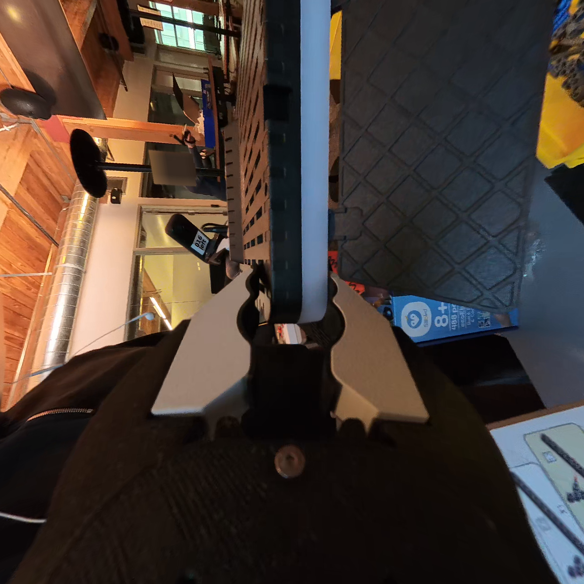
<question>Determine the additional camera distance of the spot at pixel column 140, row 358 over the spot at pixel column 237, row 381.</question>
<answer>34.2 centimetres.</answer>
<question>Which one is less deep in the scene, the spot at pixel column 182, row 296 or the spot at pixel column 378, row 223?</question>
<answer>The spot at pixel column 378, row 223.</answer>
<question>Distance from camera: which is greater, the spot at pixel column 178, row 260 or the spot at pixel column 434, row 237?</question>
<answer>The spot at pixel column 178, row 260.</answer>
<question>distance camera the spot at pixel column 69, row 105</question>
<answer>293.8 centimetres.</answer>
